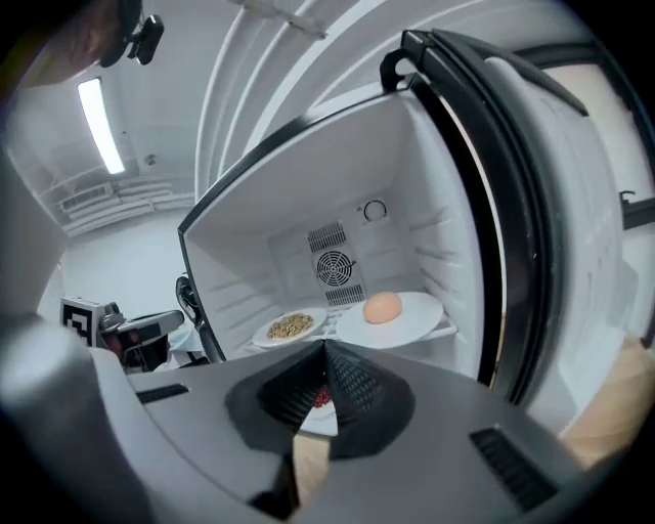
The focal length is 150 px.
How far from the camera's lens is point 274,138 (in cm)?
13.0

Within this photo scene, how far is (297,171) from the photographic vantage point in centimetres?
16.8

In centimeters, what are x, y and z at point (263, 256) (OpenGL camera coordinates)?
(-16.5, 2.2, -38.4)

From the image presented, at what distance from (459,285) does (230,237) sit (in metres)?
0.39

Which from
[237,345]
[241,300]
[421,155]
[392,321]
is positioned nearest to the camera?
[421,155]

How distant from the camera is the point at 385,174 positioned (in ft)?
0.73

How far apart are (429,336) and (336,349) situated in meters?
0.13

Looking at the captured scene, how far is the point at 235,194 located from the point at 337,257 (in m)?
0.23

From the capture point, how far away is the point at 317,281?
0.37 meters

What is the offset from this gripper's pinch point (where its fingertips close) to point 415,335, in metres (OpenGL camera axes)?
(0.111, -0.030, -0.053)

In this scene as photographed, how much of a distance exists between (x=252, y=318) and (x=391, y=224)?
35.7cm

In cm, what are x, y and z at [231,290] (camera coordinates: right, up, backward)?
(-19.4, -5.2, -28.4)

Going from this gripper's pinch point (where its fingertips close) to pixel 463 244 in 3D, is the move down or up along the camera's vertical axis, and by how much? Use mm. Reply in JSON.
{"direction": "up", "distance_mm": 70}

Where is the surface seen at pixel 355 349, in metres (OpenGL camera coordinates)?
(0.017, -0.052, -0.086)

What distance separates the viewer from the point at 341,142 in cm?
13.5

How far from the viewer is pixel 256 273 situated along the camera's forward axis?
0.35m

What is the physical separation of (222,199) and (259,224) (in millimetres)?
132

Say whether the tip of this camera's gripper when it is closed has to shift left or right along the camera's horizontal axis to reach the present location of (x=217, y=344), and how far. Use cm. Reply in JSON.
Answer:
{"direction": "left", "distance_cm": 19.6}

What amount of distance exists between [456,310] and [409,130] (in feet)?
0.61

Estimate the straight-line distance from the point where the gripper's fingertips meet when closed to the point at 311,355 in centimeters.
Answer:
2.3

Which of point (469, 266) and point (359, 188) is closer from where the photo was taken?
point (469, 266)

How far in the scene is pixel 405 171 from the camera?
16.8 cm

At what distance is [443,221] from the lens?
120 mm

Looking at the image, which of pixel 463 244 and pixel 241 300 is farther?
pixel 241 300

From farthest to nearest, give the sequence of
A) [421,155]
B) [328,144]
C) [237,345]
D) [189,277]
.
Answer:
[237,345], [189,277], [328,144], [421,155]

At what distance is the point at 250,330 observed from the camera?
0.30 m
